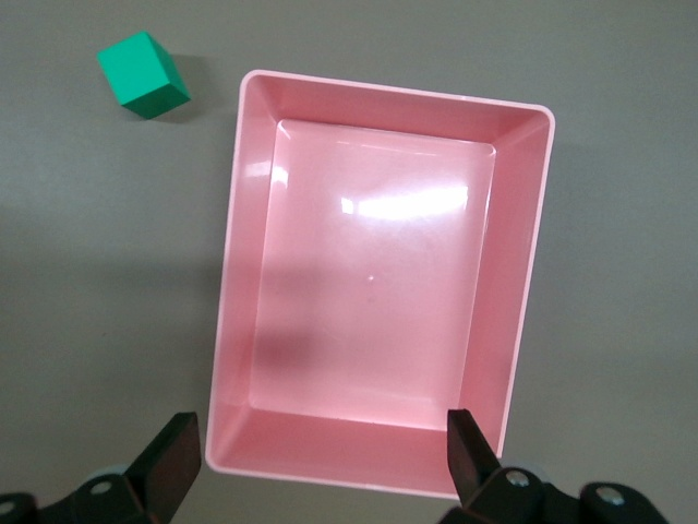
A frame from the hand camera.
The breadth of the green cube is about 5.9 centimeters.
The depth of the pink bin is 42.2 centimeters.
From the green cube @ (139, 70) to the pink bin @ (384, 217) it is 25.6 centimeters.
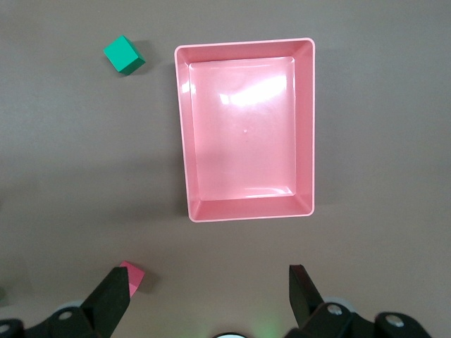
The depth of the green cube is 50.8 centimeters.
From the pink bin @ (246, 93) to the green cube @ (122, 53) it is 25.2 centimeters.
